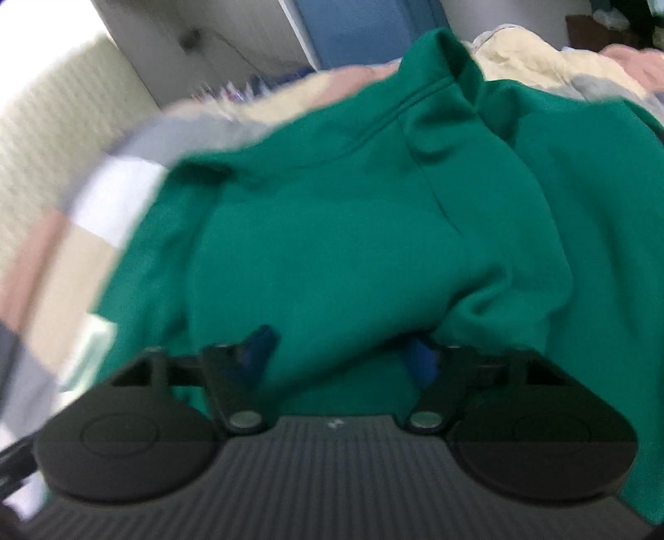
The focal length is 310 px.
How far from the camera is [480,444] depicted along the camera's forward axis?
4.6 centimetres

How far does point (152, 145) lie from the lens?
1.696ft

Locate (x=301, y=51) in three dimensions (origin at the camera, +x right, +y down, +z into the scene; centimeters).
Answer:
(-13.8, -84.0, 103.3)

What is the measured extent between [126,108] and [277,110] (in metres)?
0.630

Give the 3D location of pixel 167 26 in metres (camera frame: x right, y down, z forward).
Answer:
(-0.716, -0.984, 0.869)

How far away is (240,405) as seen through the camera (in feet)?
0.201

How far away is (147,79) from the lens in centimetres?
82.9

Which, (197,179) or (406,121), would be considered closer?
(406,121)

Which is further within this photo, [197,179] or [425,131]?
[197,179]

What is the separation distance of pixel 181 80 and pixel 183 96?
0.080 m

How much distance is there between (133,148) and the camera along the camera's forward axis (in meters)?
0.514

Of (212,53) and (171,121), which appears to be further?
(212,53)

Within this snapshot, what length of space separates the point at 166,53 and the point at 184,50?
11.3 cm

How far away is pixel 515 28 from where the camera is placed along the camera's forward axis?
0.347 m

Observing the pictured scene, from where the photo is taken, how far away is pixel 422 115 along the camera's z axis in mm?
202

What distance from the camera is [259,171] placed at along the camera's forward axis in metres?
0.234

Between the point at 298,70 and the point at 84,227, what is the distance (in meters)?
1.044
